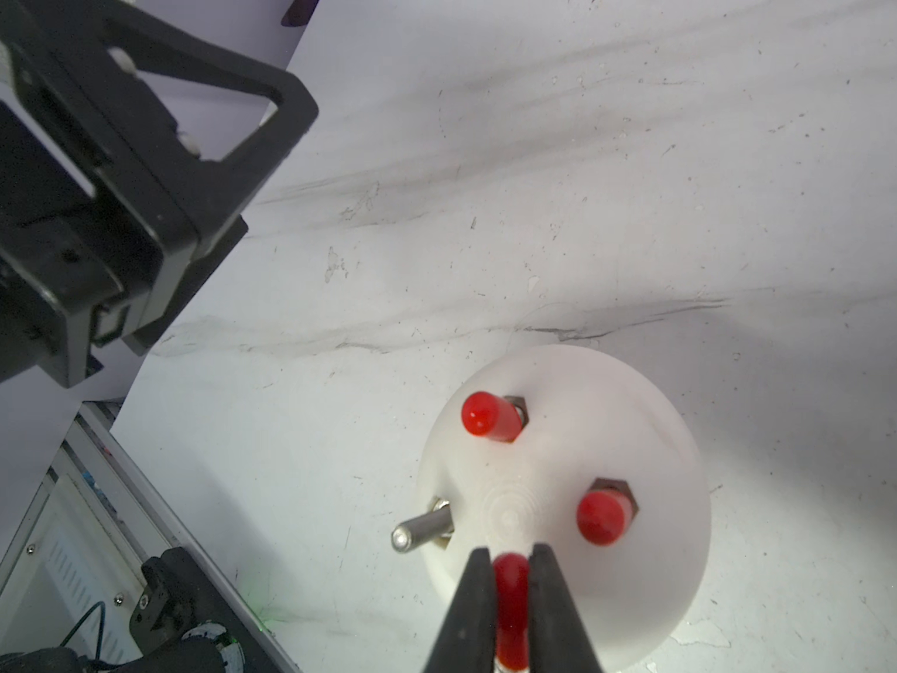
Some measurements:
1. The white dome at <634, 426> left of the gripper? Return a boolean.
False
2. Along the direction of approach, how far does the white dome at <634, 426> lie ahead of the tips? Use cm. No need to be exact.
4 centimetres
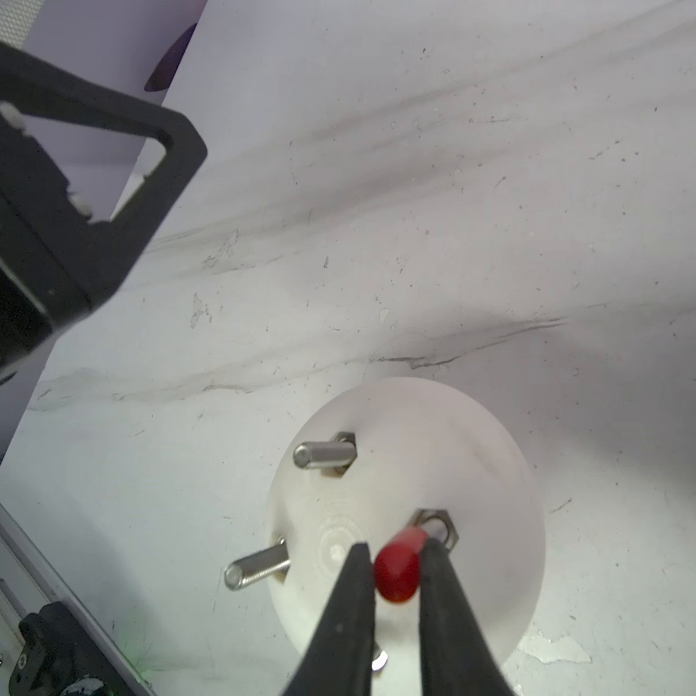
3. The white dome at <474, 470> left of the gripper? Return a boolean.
False
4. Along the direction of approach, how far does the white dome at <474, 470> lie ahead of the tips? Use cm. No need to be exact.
4 centimetres
